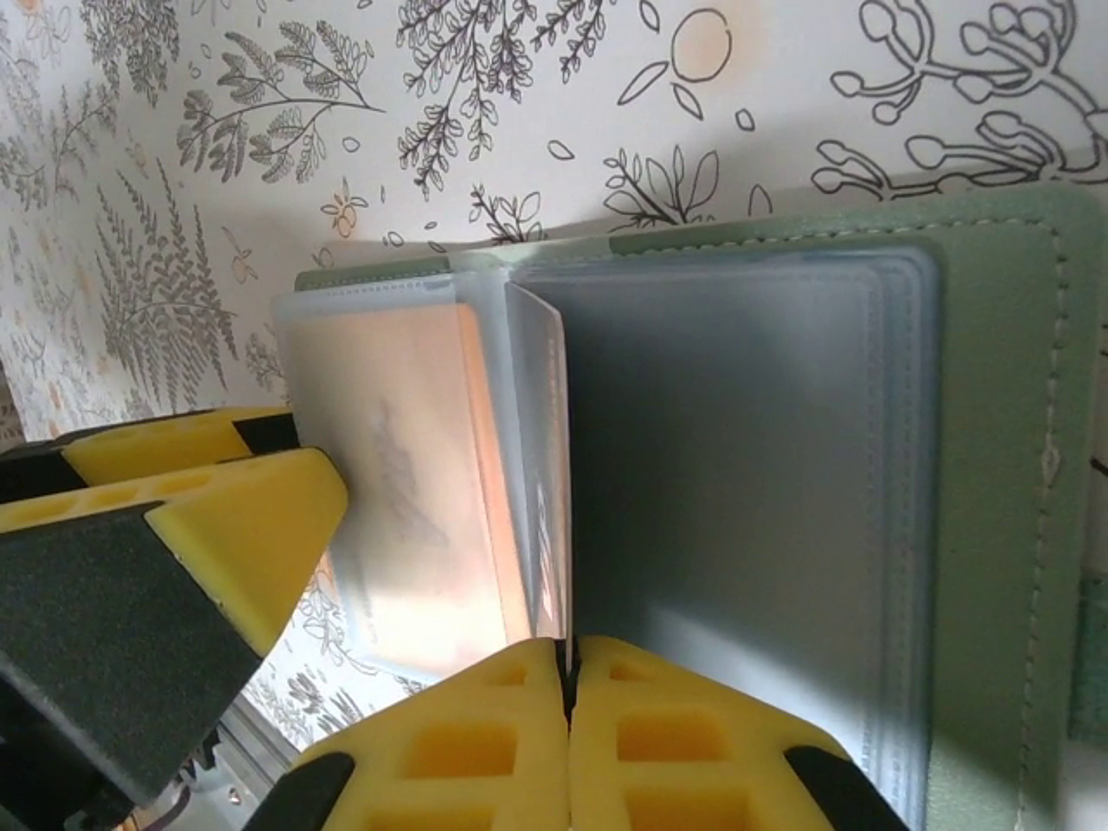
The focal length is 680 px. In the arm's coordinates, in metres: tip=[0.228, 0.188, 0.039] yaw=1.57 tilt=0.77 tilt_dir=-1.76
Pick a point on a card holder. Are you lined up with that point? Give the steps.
Card holder: at (1022, 433)
Where the gripper would land if lowered vertically: (651, 611)
Offset right in the picture ≈ 0.044 m
Offset up in the picture ≈ 0.039 m
Picture right, in the arm's axes = (cos(yaw), sin(yaw)) = (cos(1.57), sin(1.57)) = (0.001, 1.000)
Picture up, in the arm's axes = (-sin(yaw), cos(yaw)) = (-1.000, 0.001)
Move = offset right · picture right + offset up · picture up = 0.044 · (0.001, 1.000) + 0.039 · (-1.000, 0.001) = (-0.039, 0.044) m
Goal = tip + move = (0.228, 0.188) + (-0.039, 0.044) = (0.189, 0.232) m
Distance to move = √((-0.039)² + 0.044²) = 0.059 m
Lined up (within 0.02 m)? 0.059 ≥ 0.02, so no
